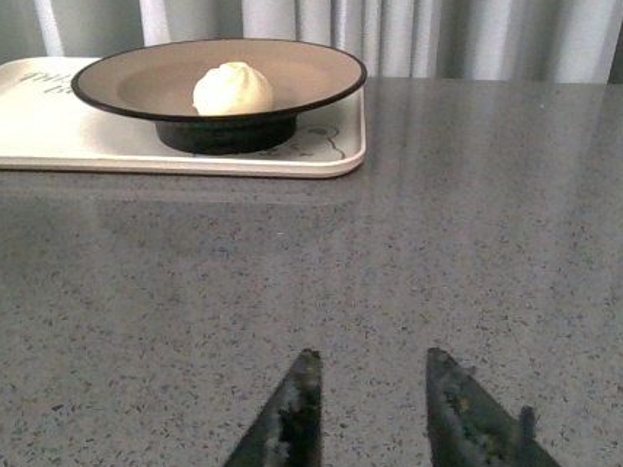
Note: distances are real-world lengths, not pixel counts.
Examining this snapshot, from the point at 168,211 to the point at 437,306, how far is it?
0.601 ft

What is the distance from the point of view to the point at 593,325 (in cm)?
27.4

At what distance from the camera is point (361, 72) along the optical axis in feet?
1.483

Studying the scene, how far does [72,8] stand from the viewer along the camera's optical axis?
64.7 centimetres

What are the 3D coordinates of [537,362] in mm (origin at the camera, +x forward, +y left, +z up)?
(250, -98, -56)

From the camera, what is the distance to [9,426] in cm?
21.9

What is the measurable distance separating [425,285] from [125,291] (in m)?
0.154

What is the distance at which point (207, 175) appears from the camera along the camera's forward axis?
0.417 meters

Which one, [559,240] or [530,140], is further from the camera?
[530,140]

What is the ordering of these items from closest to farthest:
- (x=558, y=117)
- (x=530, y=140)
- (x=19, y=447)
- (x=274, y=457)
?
(x=274, y=457) < (x=19, y=447) < (x=530, y=140) < (x=558, y=117)

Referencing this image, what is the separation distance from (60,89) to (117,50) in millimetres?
123

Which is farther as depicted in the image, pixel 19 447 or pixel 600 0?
pixel 600 0

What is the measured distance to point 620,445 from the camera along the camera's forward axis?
212 mm

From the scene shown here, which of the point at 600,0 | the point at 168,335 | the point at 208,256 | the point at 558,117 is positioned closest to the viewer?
the point at 168,335

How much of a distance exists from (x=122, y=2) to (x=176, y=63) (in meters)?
0.198

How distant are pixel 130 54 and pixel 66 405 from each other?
361mm

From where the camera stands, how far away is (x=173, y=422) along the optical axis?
8.68 inches

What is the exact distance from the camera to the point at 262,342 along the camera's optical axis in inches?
10.27

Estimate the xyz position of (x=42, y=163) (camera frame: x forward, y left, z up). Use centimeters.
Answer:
(41.6, 19.3, 5.0)

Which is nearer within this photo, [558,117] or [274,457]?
[274,457]

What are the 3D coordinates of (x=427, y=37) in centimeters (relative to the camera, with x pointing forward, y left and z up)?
(62.5, -12.5, 21.2)

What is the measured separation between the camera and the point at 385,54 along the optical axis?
64.2cm

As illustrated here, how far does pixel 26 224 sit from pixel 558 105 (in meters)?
0.486
